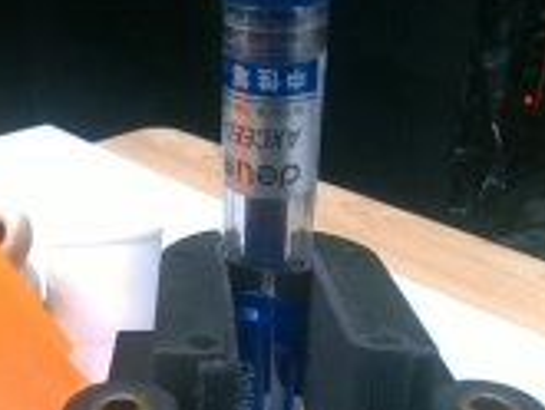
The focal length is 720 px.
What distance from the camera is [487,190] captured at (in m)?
1.90

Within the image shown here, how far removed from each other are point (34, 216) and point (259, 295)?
1.006 ft

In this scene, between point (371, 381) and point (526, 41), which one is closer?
point (371, 381)

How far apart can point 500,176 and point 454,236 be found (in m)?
1.56

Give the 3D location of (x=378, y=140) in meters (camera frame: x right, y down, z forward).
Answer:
(0.202, -0.124, 1.452)

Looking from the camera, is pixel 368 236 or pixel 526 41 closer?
pixel 368 236

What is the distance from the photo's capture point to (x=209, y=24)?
130.6cm

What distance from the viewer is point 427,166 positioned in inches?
60.24

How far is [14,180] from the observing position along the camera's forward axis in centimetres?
41.3

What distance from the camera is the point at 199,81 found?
4.431 feet

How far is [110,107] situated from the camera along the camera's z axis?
1289 mm

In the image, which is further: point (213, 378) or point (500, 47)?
point (500, 47)

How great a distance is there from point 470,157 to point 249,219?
1822 mm

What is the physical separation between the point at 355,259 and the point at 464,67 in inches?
57.43

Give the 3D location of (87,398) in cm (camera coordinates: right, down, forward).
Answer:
(-1.7, 1.8, 6.4)

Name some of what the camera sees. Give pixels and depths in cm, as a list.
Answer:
- blue pen [279,150]: 8.0 cm

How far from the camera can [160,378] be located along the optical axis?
0.229 feet

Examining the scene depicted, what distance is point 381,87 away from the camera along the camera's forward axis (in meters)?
1.41
